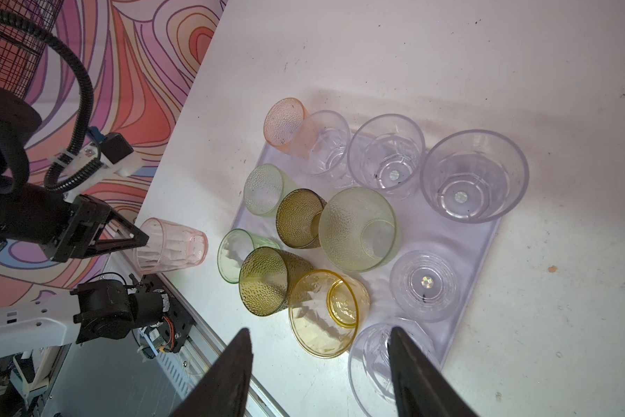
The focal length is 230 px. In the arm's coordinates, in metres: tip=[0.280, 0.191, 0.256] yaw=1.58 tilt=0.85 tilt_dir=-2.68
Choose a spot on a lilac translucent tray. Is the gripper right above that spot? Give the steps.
Lilac translucent tray: at (459, 241)
Spot straight below the gripper: (397, 296)
Offset right in the image: about 0.078 m
Offset up in the image: about 0.060 m
Image right, in the arm's axes = (cos(yaw), sin(yaw)) = (cos(1.58), sin(1.58)) = (-0.009, 1.000)
Image up, in the arm's axes = (-sin(yaw), cos(yaw)) = (-1.000, -0.009)
Move = offset right * image right + offset up * image up = 0.078 * (-0.009, 1.000) + 0.060 * (-1.000, -0.009) = (-0.061, 0.077) m
Target = tip + move = (0.280, 0.191) + (-0.061, 0.077) = (0.219, 0.268) m
Distance to move = sqrt((-0.061)^2 + 0.077^2) = 0.098 m
Lined up (within 0.02 m)? 0.098 >= 0.02, so no
